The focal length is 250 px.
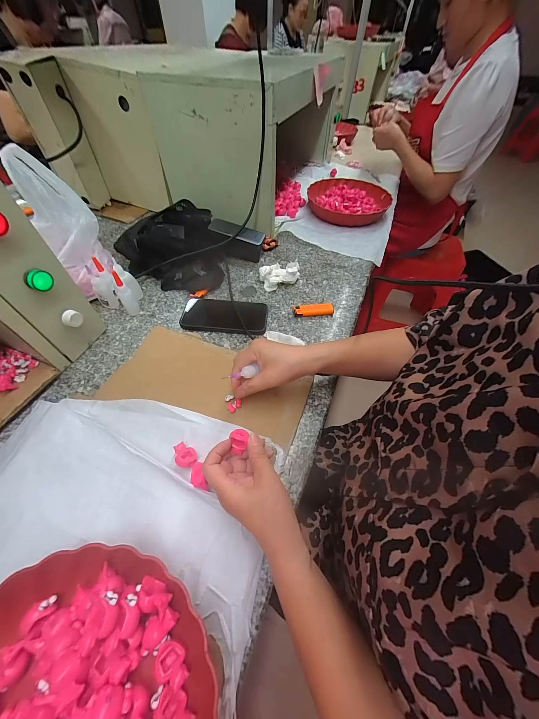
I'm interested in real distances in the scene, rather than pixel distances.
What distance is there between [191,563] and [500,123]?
1265 mm

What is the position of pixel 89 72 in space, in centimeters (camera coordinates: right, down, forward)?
(-40.0, -63.8, 56.0)

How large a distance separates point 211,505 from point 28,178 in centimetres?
65.8

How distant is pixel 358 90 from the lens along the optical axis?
4.655 feet

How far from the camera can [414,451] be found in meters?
0.216

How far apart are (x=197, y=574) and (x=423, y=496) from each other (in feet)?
0.775

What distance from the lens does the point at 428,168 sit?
0.801m

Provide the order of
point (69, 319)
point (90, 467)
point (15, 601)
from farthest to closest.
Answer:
point (69, 319)
point (90, 467)
point (15, 601)

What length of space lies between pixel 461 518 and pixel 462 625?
0.182 ft

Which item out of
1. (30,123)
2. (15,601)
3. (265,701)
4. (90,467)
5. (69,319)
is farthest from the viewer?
(265,701)

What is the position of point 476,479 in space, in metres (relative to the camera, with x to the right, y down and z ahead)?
(0.133, 0.077, 0.162)

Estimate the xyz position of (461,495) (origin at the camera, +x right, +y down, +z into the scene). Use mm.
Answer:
(126, 89, 166)

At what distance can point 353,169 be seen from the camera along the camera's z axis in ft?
3.335

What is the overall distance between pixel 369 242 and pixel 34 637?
0.863 m

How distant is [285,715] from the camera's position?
2.290 ft

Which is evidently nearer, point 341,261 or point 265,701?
point 341,261

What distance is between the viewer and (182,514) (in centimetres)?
29.0

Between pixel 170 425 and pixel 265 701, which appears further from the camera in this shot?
pixel 265 701

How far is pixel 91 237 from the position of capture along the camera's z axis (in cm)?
54.9

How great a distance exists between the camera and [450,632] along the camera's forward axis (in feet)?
0.429

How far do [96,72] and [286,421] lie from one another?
2.788 ft

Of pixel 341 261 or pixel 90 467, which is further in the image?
pixel 341 261

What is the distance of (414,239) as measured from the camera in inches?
39.21
